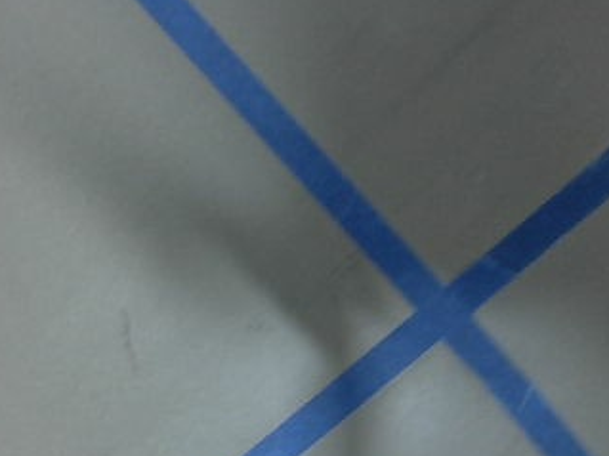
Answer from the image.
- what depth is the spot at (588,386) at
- 9.3 in
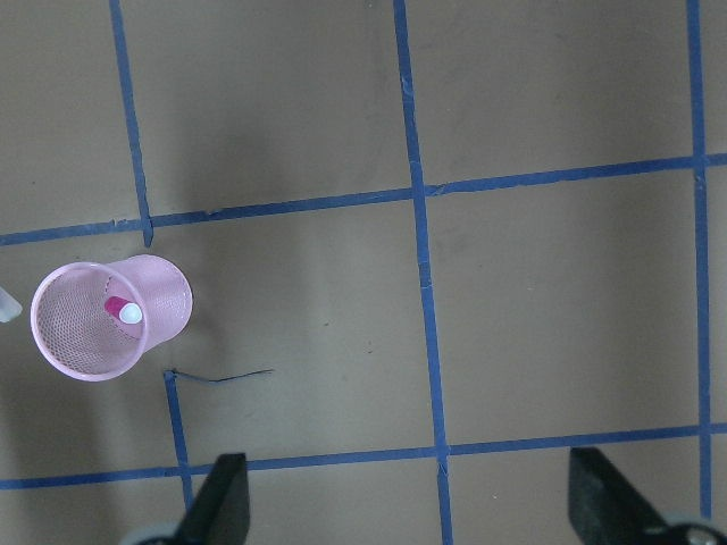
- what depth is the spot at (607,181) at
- 17.7 in
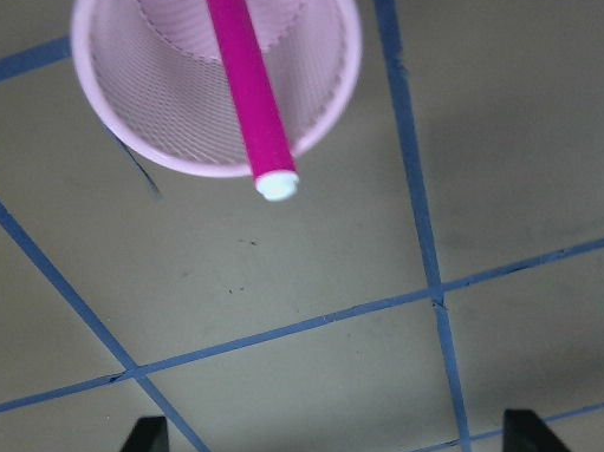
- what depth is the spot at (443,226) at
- 14.3 in
